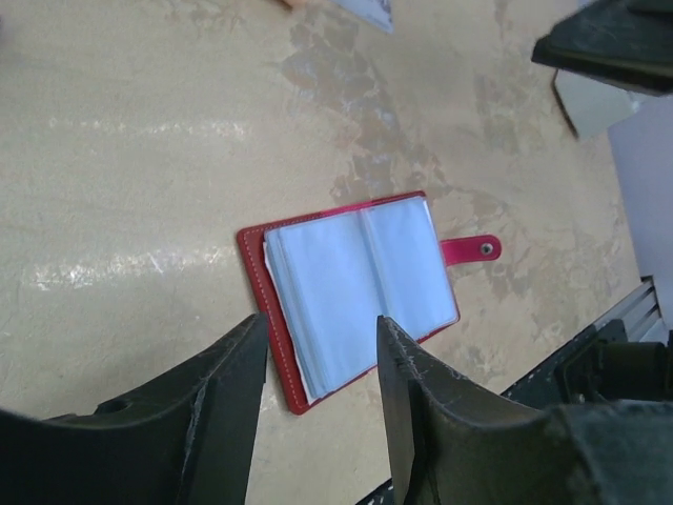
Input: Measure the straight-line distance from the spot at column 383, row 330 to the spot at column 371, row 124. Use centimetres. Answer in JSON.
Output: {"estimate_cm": 20.8}
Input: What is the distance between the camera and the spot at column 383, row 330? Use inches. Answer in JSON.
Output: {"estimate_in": 4.9}
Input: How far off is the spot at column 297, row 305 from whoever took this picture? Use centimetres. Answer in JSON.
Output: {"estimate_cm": 22.0}
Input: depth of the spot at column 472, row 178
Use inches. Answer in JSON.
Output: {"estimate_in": 14.7}
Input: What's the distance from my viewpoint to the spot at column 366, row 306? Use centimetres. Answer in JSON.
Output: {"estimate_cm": 25.1}
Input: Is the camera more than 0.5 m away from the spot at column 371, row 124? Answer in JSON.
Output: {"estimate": false}
